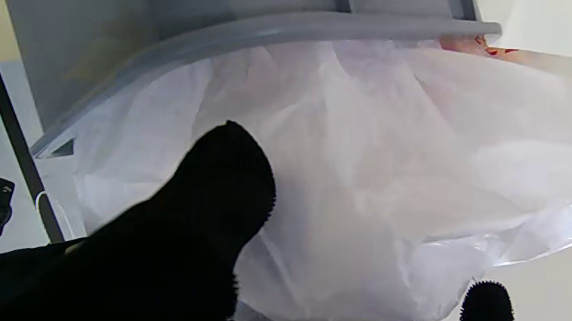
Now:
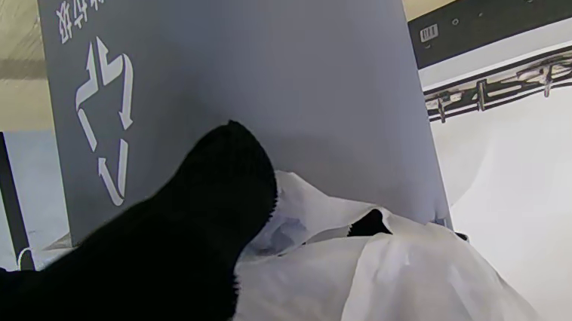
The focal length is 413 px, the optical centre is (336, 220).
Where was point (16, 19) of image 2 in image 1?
out of view
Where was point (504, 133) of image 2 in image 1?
out of view
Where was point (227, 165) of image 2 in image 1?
on the gripper
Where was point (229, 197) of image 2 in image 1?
on the gripper
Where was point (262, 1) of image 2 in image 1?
out of view
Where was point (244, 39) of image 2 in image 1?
out of view
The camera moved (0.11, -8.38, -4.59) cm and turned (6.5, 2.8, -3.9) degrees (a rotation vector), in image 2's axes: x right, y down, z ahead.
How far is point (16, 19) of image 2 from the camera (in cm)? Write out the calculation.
Match in image 1: out of view, so can't triangulate
Depth: about 36.6 cm
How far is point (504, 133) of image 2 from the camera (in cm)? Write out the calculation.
Match in image 1: out of view, so can't triangulate
Depth: about 50.9 cm
